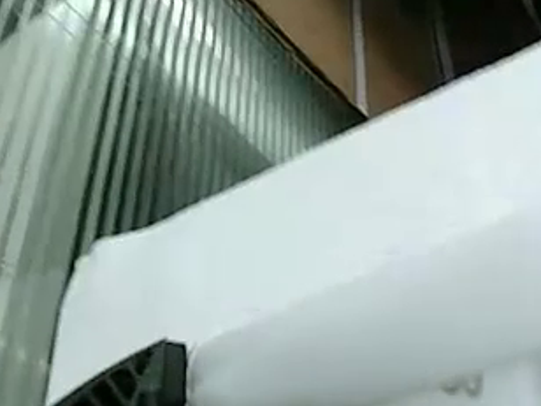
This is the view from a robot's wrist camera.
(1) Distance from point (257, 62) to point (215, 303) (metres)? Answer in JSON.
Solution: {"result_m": 0.762}
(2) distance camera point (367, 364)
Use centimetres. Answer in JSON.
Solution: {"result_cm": 11.7}
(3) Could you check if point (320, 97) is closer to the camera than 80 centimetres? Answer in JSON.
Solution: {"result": false}
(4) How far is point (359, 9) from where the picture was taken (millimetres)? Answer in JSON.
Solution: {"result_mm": 1610}
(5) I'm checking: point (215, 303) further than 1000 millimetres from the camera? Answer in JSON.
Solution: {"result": false}
